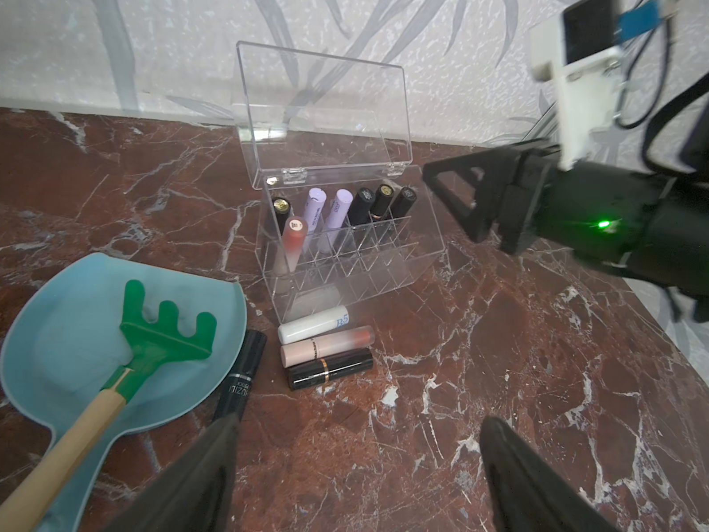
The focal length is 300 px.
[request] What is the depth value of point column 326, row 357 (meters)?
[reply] About 0.27 m
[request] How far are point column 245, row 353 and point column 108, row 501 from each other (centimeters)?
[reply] About 11 cm
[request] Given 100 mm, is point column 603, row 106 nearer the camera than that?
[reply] No
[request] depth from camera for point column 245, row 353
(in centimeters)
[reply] About 25 cm
